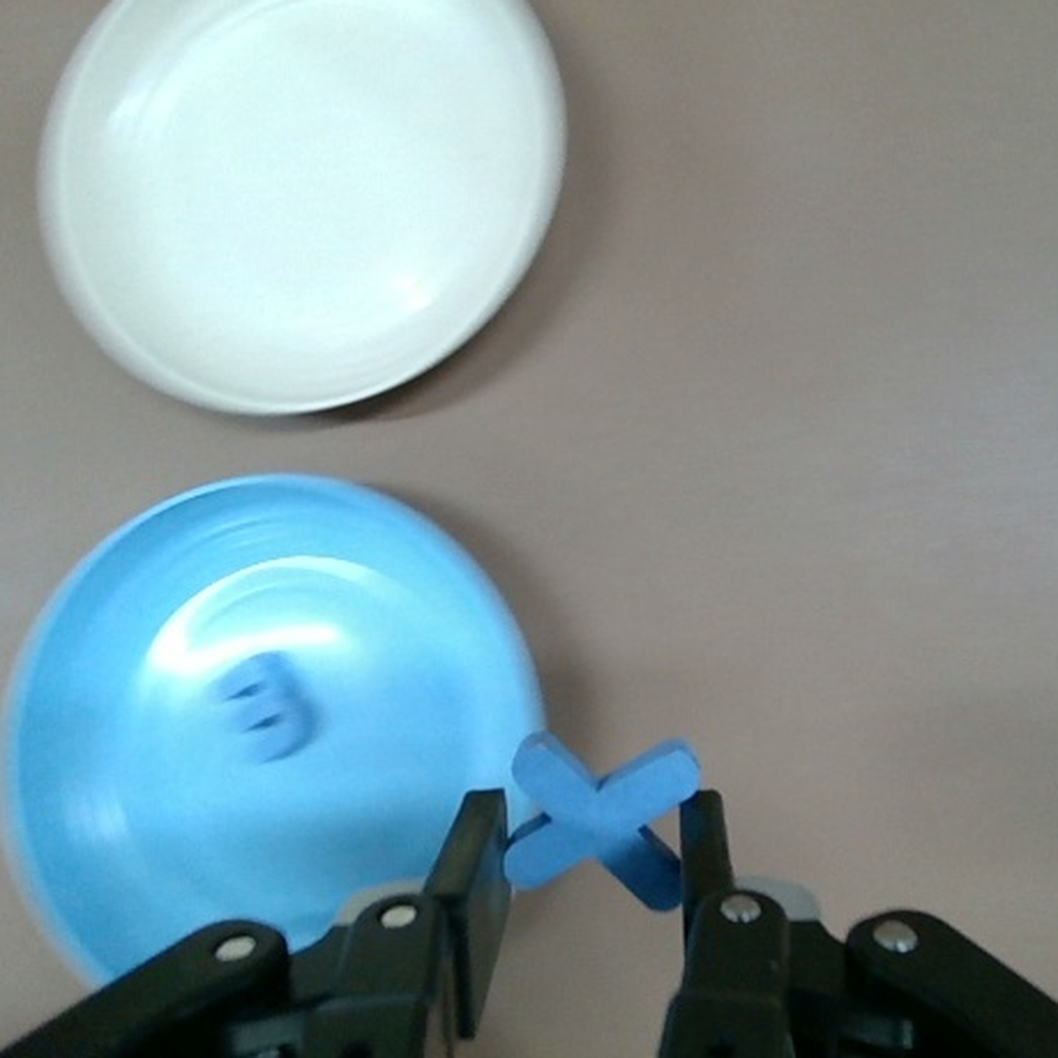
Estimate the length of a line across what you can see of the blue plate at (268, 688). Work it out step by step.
True size ≈ 20.3 cm
Opposite edges: (9, 855), (485, 576)
Size in pixels = √((485 − 9)² + (855 − 576)²) = 552 px
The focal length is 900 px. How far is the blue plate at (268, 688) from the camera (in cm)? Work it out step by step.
Depth = focal length × true size ÷ size in pixels = 900 × 20.3 ÷ 552 = 33.1 cm
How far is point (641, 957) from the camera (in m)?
0.320
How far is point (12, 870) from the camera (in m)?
0.348
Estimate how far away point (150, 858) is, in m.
0.336
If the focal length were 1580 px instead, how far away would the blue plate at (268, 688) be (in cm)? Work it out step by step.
Depth = focal length × true size ÷ size in pixels = 1580 × 20.3 ÷ 552 = 58.1 cm
